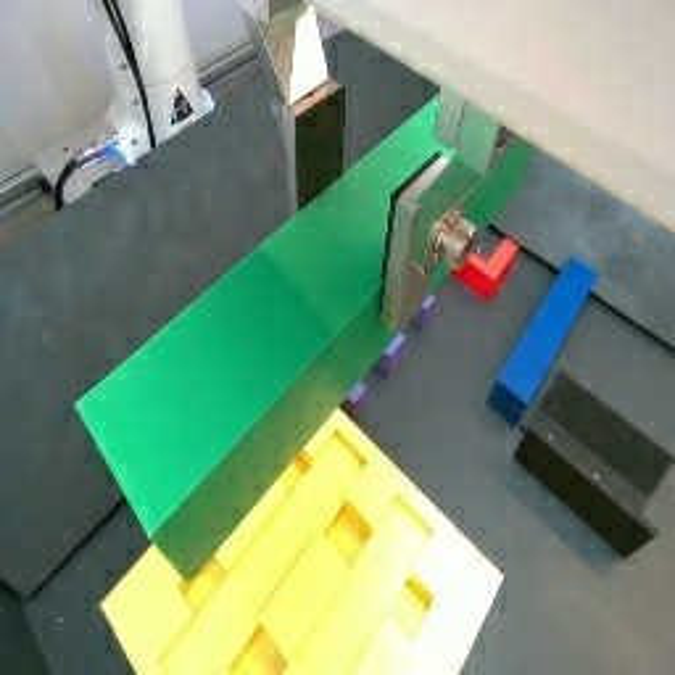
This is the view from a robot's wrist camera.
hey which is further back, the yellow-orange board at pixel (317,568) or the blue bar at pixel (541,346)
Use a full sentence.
Between the yellow-orange board at pixel (317,568) and the blue bar at pixel (541,346), the more distant from the lens is the blue bar.
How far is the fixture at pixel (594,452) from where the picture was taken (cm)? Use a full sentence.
Measured from the camera, the fixture at pixel (594,452) is 43.6 cm away.
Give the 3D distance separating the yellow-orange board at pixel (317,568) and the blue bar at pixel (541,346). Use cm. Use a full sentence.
From the yellow-orange board at pixel (317,568) to the blue bar at pixel (541,346) it is 31.3 cm.
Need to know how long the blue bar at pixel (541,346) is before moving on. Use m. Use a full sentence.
The overall length of the blue bar at pixel (541,346) works out to 0.200 m.
